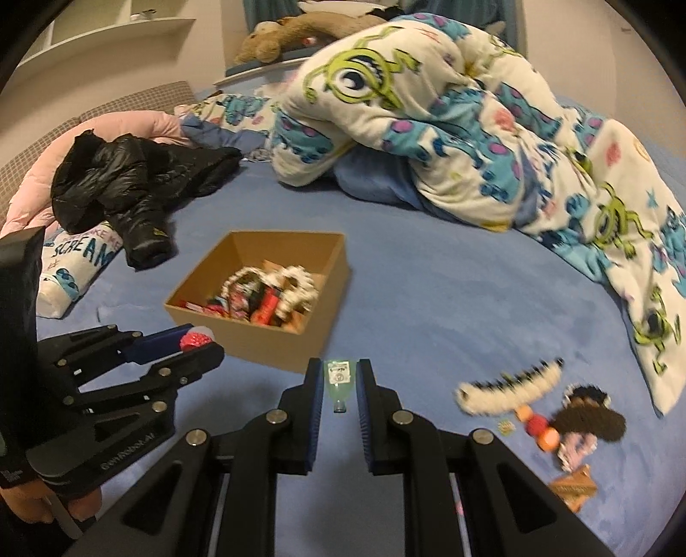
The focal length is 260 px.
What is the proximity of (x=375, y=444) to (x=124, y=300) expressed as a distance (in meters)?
0.57

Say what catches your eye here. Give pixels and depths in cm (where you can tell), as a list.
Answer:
- open cardboard box (317, 338): 28.7 cm
- small pale green bottle (340, 381): 12.0 cm
- printed pillow (72, 266)
- plush toy (291, 34)
- black jacket (128, 193): 48.7 cm
- pink cloth (38, 188)

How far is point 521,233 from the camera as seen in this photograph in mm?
478

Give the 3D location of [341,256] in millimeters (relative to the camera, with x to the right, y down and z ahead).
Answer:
(5, -52, 348)

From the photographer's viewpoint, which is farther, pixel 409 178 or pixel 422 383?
pixel 409 178

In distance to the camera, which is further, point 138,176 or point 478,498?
point 138,176

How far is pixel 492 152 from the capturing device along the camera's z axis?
0.42m

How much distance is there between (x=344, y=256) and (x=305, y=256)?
71 mm

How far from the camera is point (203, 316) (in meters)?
0.27

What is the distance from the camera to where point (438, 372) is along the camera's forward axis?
27.4 cm

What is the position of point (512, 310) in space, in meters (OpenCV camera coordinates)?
(0.256, 0.022, 0.325)

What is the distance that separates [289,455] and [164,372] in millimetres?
99

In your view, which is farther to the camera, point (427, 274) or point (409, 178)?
point (409, 178)

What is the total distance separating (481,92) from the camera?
402 millimetres

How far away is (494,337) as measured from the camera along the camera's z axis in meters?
0.30

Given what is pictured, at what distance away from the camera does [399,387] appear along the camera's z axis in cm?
26.8

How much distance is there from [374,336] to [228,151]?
2.972 ft

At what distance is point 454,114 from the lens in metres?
0.42
